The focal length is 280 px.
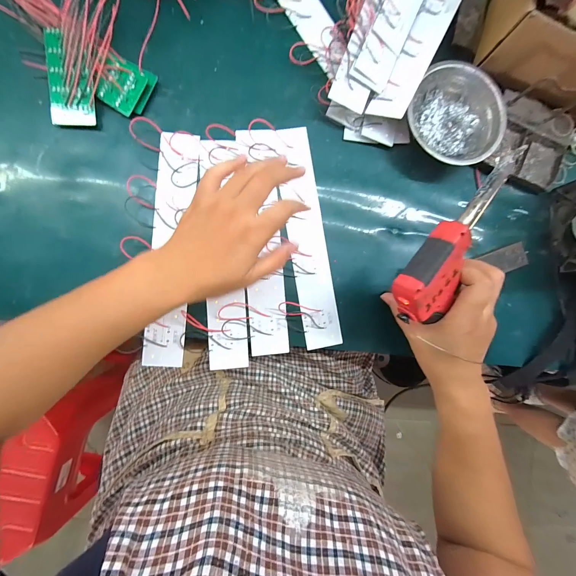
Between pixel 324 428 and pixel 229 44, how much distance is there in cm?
49.4

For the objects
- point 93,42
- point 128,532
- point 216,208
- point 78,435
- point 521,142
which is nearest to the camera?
point 128,532

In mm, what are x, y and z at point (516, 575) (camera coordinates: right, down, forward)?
(226, 284, 273)

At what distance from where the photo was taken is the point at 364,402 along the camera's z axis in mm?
423

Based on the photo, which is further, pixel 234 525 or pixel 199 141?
pixel 199 141

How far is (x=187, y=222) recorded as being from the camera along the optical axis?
242mm

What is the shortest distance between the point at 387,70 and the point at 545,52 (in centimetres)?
18.8

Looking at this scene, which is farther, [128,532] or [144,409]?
[144,409]

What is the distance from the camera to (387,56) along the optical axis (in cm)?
33.7

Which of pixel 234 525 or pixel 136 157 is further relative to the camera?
pixel 136 157

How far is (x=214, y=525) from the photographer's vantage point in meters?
0.171

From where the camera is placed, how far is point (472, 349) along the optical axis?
0.902 feet

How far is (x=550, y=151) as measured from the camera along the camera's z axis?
37.7 centimetres

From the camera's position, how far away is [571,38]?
30.8 centimetres

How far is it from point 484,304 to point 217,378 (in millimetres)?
327

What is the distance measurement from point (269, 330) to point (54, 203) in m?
0.288

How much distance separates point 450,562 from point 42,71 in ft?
2.366

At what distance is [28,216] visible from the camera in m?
0.313

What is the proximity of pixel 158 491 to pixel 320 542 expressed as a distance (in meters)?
0.119

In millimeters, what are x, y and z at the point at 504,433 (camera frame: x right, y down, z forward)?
(1043, 701, 1334)

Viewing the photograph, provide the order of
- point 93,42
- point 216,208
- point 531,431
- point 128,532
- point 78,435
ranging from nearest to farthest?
point 128,532
point 216,208
point 93,42
point 78,435
point 531,431

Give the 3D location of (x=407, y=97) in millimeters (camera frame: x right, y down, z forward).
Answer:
(143, -228, 331)

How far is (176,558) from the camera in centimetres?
15.7
